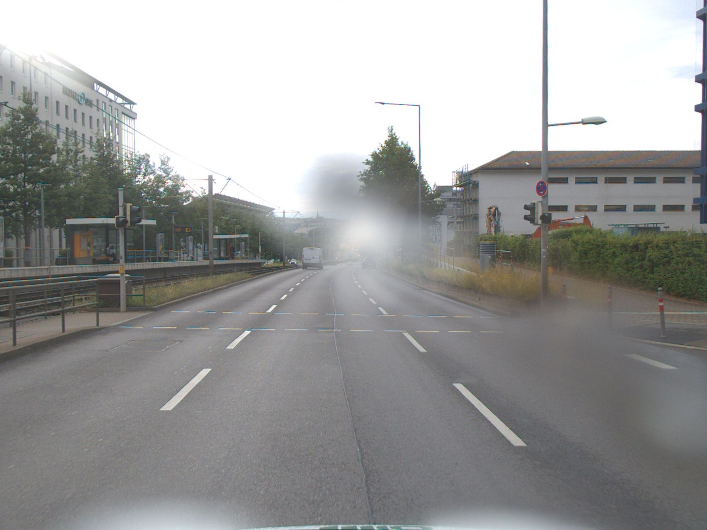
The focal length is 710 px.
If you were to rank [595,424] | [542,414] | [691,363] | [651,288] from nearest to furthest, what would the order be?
[595,424]
[542,414]
[691,363]
[651,288]

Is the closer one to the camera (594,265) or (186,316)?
(186,316)

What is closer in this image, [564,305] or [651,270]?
[564,305]

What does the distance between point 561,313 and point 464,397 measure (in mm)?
11726

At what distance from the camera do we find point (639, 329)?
14.9 metres

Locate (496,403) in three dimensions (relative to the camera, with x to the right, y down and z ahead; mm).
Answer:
(1524, 1404, 7650)

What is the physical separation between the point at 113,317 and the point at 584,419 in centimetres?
1287

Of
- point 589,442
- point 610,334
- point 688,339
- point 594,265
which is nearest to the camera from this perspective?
point 589,442

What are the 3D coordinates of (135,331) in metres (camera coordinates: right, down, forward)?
(-4.46, 1.29, 14.55)

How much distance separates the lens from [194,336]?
13666mm

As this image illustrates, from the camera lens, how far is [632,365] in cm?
1046

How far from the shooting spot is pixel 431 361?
418 inches

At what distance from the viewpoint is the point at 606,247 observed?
3068cm

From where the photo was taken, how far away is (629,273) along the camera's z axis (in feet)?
93.0

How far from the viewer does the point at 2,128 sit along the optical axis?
71.9m

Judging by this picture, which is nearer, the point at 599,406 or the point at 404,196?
the point at 599,406

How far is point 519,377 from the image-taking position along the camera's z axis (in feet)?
31.0

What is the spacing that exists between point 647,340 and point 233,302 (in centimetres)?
1350

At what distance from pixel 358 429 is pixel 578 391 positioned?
3.22 meters

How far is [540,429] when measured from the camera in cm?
648

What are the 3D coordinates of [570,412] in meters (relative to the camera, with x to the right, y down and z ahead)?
(2.21, 1.43, 7.30)

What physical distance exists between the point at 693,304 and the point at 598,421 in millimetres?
16641

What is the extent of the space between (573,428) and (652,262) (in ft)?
70.8
